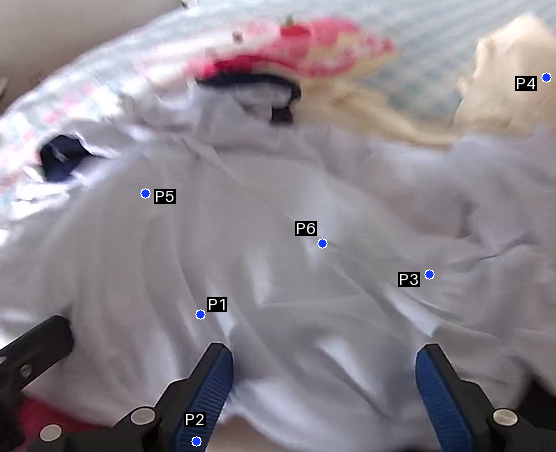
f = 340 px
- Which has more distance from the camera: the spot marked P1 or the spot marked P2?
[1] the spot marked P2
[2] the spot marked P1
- 2
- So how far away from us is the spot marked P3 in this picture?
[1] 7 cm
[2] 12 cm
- 2
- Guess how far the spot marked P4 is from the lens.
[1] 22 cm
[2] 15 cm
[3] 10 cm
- 1
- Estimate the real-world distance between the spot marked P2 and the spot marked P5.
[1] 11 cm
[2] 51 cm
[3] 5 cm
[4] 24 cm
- 1
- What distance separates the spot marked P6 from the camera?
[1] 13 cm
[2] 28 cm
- 1
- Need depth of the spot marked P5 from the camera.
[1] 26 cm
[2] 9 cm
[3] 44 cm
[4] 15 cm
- 4
